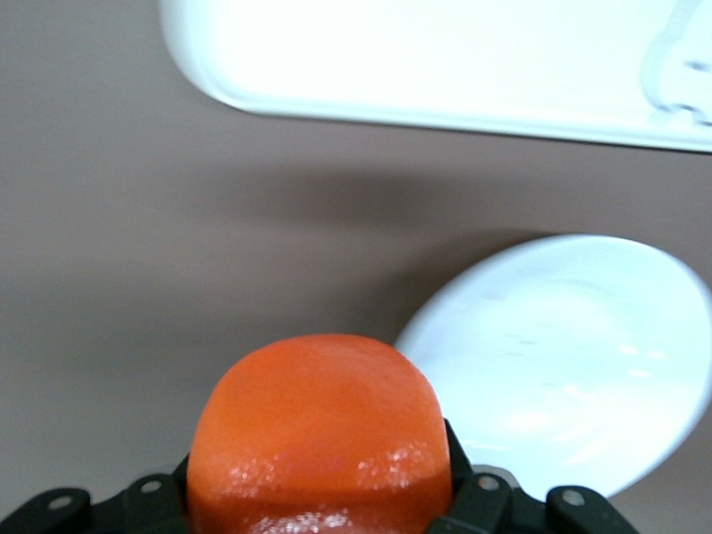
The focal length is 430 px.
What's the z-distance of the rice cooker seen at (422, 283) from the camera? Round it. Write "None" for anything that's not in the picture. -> None
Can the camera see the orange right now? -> Yes.
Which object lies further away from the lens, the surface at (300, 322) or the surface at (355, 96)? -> The more distant is the surface at (300, 322).
